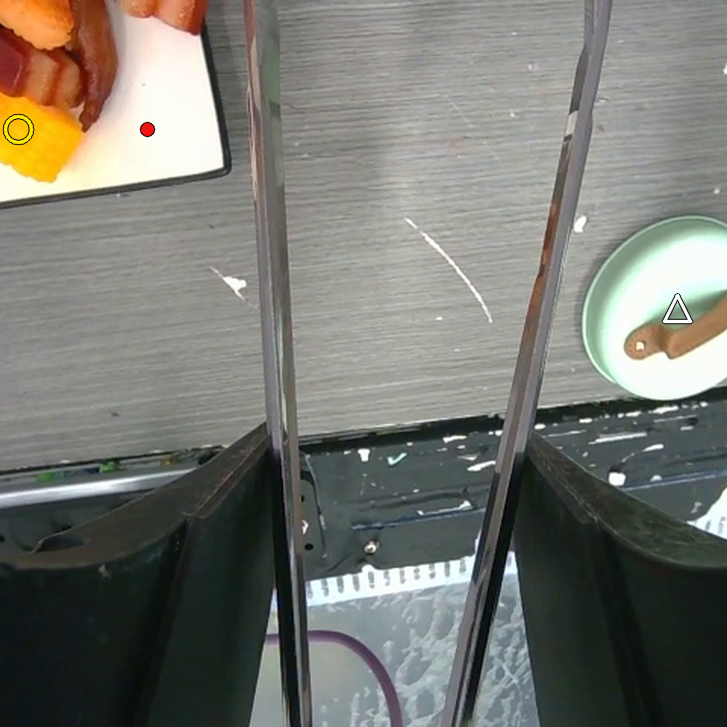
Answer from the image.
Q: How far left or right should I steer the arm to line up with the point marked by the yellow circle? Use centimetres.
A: left 15.0
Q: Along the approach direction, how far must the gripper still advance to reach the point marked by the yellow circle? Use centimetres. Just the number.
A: 13.6
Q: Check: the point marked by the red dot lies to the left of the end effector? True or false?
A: true
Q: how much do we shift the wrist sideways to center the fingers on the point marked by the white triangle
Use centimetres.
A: right 15.3
